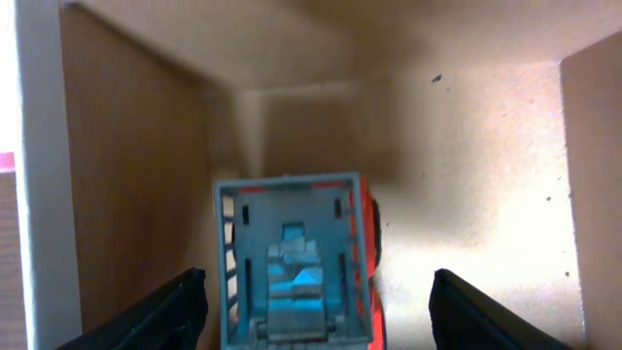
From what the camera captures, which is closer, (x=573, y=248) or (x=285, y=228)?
(x=285, y=228)

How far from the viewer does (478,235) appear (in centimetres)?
15.3

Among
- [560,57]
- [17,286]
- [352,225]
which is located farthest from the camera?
[17,286]

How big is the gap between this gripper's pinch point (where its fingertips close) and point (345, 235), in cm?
2.3

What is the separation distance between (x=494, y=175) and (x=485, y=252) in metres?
0.04

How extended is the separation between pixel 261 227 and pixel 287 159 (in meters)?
0.05

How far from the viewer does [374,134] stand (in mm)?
155

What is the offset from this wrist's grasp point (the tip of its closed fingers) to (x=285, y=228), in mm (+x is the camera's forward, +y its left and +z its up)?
(15, 9, 15)

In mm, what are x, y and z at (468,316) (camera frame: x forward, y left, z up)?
(68, -34, -31)

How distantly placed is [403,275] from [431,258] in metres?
0.02

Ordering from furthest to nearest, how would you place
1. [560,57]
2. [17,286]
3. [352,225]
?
[17,286] > [560,57] > [352,225]

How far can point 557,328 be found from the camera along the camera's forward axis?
152 millimetres

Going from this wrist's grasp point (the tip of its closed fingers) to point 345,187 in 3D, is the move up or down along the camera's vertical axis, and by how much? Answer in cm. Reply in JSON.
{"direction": "up", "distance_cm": 3.0}

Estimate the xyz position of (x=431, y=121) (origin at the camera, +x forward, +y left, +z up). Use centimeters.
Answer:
(15.4, -5.8, 2.7)

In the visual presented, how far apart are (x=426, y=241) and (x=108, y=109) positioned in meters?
0.14

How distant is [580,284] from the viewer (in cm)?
15.0

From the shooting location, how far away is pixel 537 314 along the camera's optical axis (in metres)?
0.15

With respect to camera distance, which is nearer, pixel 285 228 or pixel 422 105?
pixel 285 228

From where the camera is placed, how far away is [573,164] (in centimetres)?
14.8

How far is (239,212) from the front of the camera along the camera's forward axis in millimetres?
110

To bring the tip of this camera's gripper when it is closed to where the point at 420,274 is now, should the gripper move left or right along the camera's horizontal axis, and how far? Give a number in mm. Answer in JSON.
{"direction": "right", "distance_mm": 54}

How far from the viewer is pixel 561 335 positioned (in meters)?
0.15

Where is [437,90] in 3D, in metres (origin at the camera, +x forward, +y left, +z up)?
(0.154, -0.061, 0.041)

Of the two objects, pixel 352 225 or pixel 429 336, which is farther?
pixel 429 336

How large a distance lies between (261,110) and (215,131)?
0.03 meters

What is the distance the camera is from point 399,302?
6.11 inches

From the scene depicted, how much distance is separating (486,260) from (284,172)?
108 mm
